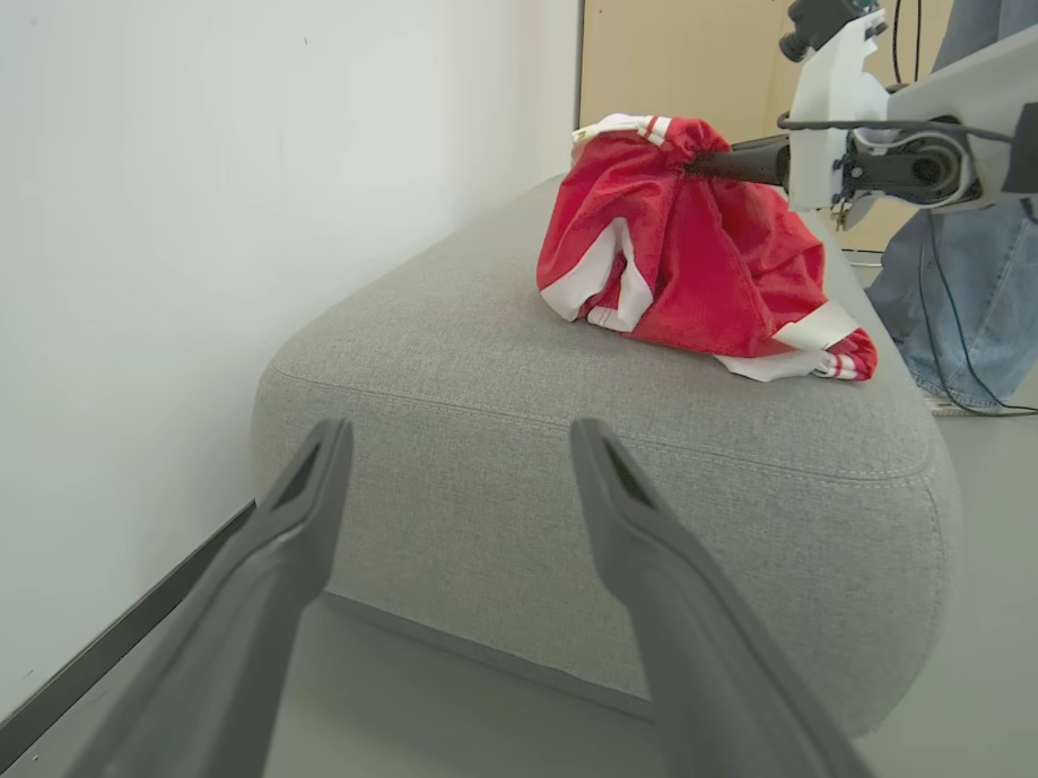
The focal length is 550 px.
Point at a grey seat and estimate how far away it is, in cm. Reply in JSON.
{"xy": [541, 417], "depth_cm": 41.4}
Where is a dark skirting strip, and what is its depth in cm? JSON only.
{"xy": [122, 632], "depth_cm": 65.3}
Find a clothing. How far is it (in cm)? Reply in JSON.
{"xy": [697, 259], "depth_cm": 40.1}
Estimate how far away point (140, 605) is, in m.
0.673
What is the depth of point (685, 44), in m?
1.822
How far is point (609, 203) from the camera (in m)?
0.408
